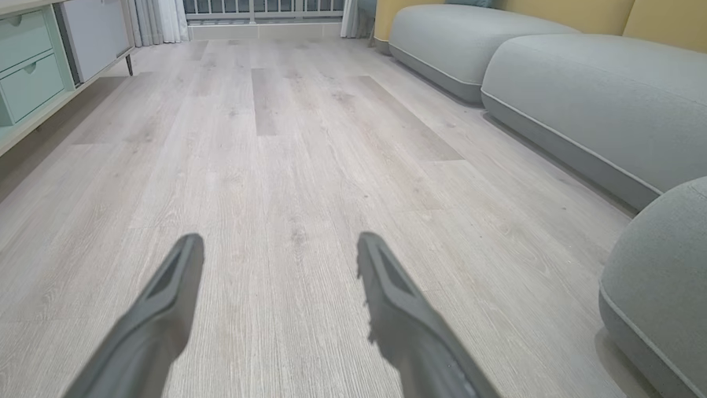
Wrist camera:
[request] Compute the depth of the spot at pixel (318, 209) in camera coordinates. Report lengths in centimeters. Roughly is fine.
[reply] 113
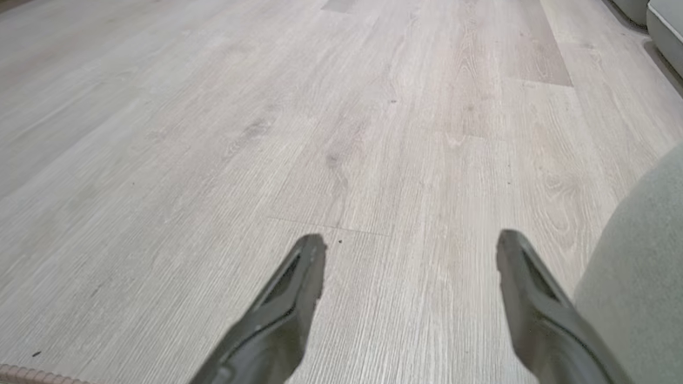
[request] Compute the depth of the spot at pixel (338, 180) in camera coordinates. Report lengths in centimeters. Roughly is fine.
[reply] 73
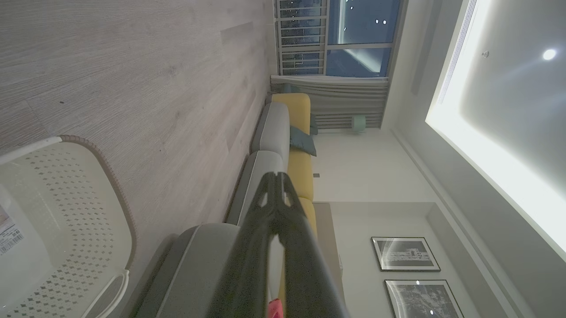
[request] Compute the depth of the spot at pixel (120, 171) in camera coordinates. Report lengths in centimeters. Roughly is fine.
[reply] 61
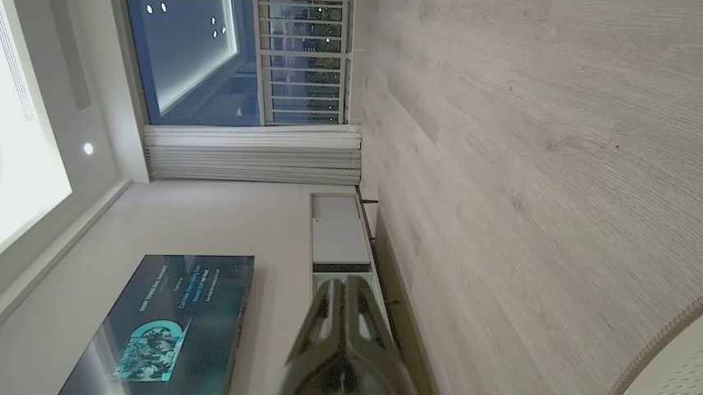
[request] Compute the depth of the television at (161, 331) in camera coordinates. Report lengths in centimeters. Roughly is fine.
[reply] 202
